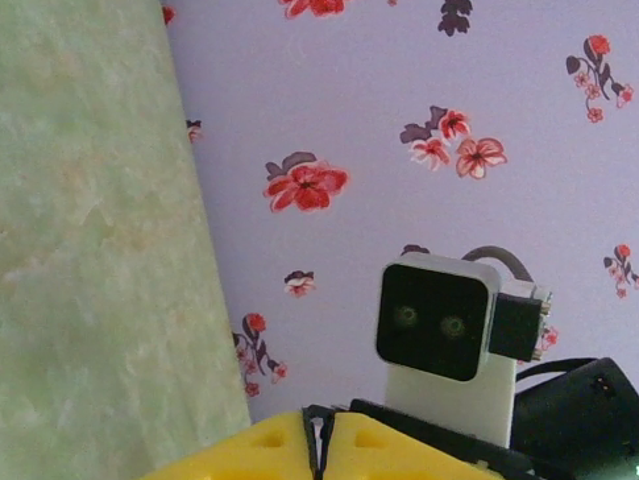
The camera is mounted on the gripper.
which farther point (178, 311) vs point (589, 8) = point (589, 8)
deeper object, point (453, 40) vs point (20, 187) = point (453, 40)
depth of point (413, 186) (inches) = 28.4
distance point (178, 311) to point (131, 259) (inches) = 3.9
